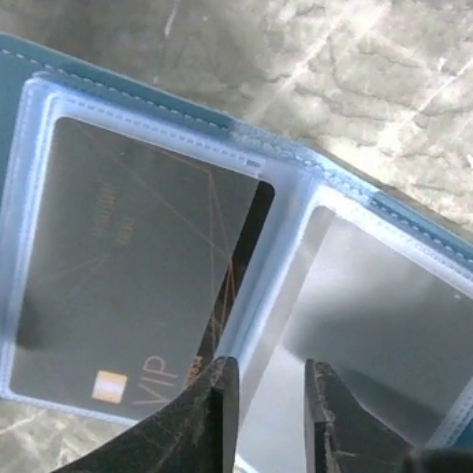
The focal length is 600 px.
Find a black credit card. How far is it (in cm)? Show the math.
Pixel: (152, 216)
Opposite edges: (32, 252), (228, 316)
Apparent size = √((228 - 32)² + (316 - 252)²) = 206 px
True size ≈ 5.3 cm
Depth = focal length × true size / apparent size = 600 × 5.3 / 206 = 15.4 cm
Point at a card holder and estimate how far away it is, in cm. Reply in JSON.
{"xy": [123, 185], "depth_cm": 14.3}
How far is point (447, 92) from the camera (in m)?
0.132
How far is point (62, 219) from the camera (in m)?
0.147
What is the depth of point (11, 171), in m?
0.142
